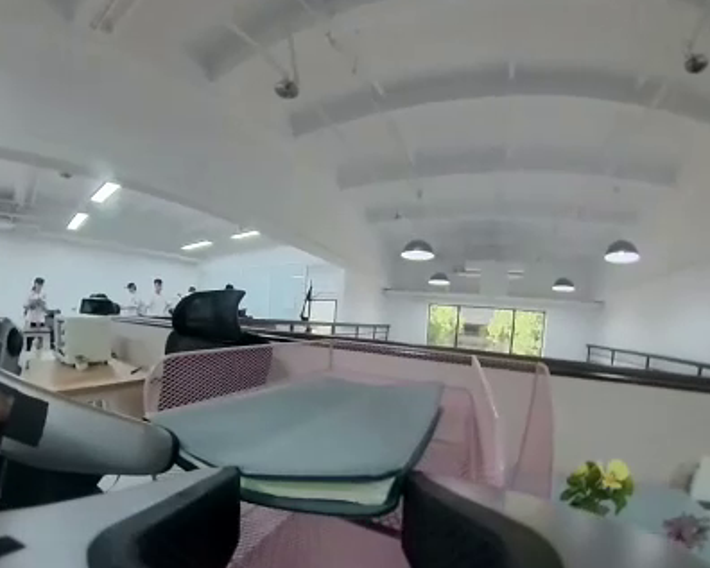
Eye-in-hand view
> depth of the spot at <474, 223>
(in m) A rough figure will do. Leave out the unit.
5.1
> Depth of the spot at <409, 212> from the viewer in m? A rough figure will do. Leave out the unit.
5.3
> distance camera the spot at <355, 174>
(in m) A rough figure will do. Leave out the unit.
4.5
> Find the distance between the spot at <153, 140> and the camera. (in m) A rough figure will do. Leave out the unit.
2.1
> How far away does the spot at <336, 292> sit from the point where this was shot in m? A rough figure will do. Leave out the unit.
5.7
